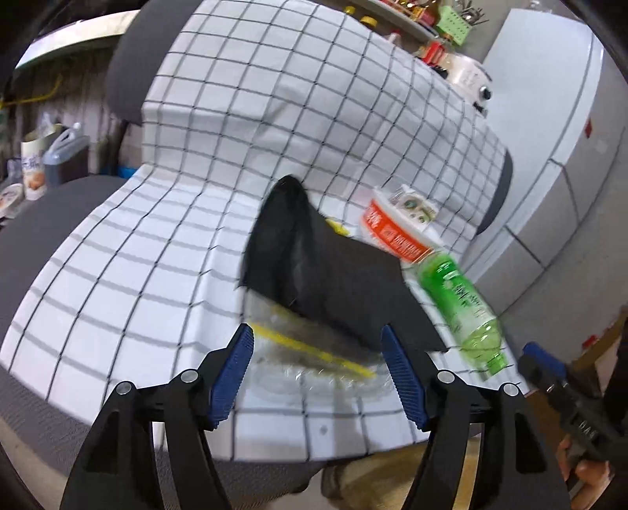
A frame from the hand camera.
The estimated depth of the surface at column 303, row 117 from the camera is 29.1 centimetres.
Relative to the camera, the surface at column 312, row 110 sits at a depth of 28.7 centimetres.
In the depth comparison of the surface at column 433, row 223 and the surface at column 362, row 88, the closer one is the surface at column 362, row 88.
The scene depth at the surface at column 130, row 253 is 18.8 centimetres.
The straight-line distance between the surface at column 362, row 88 and the surface at column 433, row 223 is 30.1 centimetres.
Along the camera's viewing axis, the surface at column 165, row 357 is 13.9 centimetres out.
